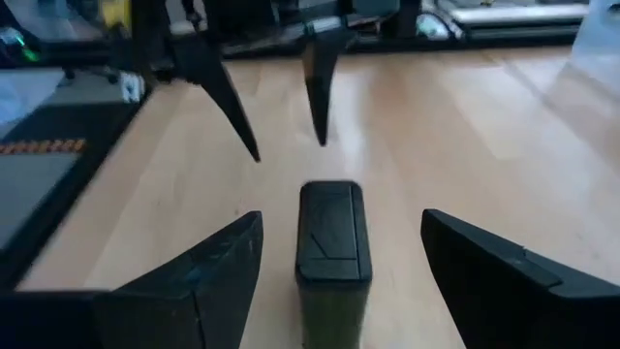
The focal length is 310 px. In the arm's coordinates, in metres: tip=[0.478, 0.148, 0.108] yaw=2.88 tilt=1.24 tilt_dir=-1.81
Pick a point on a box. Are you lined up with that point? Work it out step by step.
Box: pixel (333, 241)
Where the gripper would land, going straight down: (339, 256)
Gap right in the picture ≈ -0.002 m
Gap up in the picture ≈ 0.007 m
Picture right, in the arm's axes = (cos(yaw), sin(yaw)) = (cos(2.88), sin(2.88)) = (-0.966, 0.259)
Picture up, in the arm's axes = (-sin(yaw), cos(yaw)) = (-0.259, -0.966)
Move = gap right × picture right + gap up × picture up = -0.002 × (-0.966, 0.259) + 0.007 × (-0.259, -0.966) = (0.000, -0.007) m
New position = tip + move = (0.478, 0.148) + (0.000, -0.007) = (0.478, 0.141) m
Distance to move = √(0.000² + (-0.007)²) = 0.007 m
Lined up (within 0.02 m)? 0.007 < 0.02, so yes
